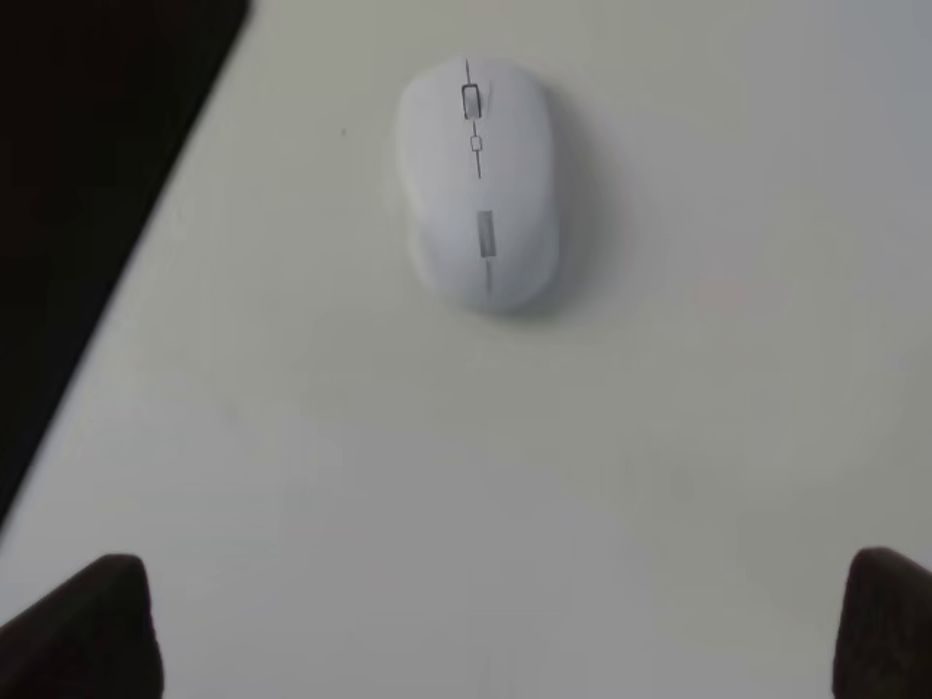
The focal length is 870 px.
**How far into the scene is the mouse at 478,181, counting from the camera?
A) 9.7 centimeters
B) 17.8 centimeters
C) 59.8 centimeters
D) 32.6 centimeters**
D)

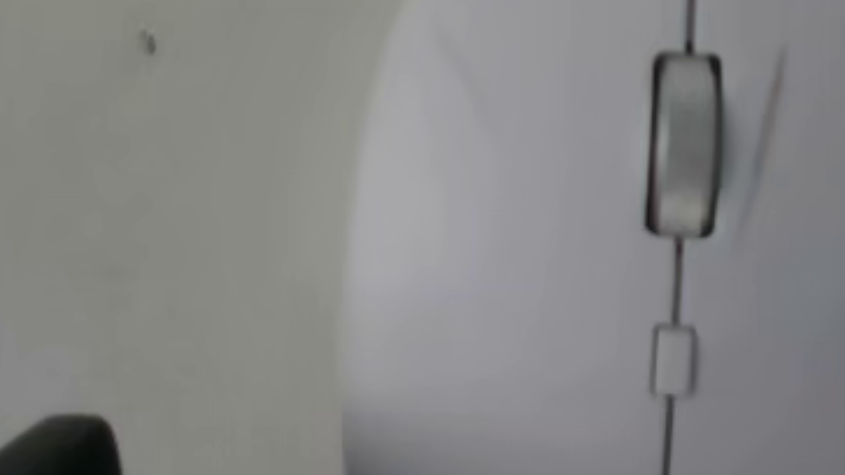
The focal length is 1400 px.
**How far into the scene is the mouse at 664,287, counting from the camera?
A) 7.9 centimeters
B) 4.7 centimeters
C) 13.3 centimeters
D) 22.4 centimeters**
C)

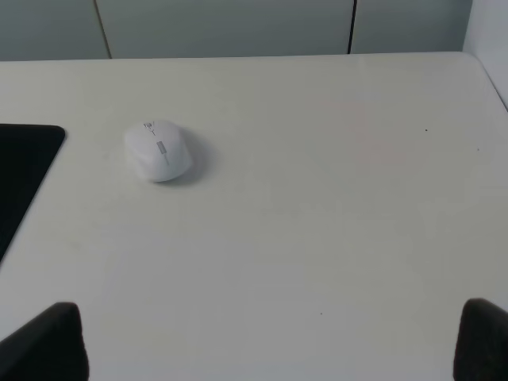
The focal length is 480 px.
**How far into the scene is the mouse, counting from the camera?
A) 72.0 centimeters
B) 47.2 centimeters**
B)

